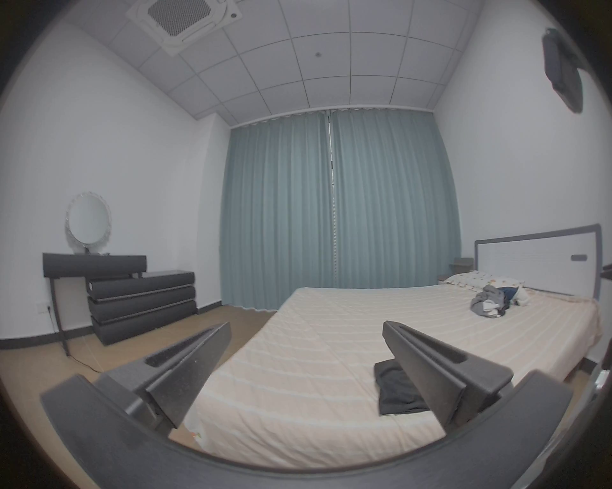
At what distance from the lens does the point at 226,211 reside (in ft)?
7.382

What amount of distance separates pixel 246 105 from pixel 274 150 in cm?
82.6

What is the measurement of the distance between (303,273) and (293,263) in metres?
0.184

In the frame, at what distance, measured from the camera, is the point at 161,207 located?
1612 mm

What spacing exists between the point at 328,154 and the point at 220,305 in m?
2.572

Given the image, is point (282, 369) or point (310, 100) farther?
point (310, 100)

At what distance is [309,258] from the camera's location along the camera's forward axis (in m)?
2.002

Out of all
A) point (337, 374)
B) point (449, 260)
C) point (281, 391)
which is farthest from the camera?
point (449, 260)

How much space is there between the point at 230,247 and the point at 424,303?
2.284m

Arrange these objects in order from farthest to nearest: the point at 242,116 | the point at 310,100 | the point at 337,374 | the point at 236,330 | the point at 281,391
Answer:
the point at 242,116
the point at 310,100
the point at 236,330
the point at 337,374
the point at 281,391

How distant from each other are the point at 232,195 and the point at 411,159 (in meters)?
2.537

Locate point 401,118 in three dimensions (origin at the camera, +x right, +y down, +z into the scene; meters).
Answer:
(1.397, -1.834, 1.826)

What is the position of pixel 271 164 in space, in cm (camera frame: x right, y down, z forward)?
(-48.0, -113.8, 216.6)

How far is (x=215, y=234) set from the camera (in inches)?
84.97

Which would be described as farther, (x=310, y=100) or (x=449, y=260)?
(x=310, y=100)

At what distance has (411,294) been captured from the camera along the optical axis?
121.1cm

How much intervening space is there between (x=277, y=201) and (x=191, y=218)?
1142 mm

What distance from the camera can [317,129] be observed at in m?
2.061

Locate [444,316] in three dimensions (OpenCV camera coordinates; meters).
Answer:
(0.759, 0.393, 0.691)

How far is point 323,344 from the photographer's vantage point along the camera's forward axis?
0.574 meters

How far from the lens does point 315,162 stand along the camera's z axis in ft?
6.712

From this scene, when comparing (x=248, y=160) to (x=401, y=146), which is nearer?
(x=401, y=146)

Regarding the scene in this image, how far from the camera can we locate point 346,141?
1978mm
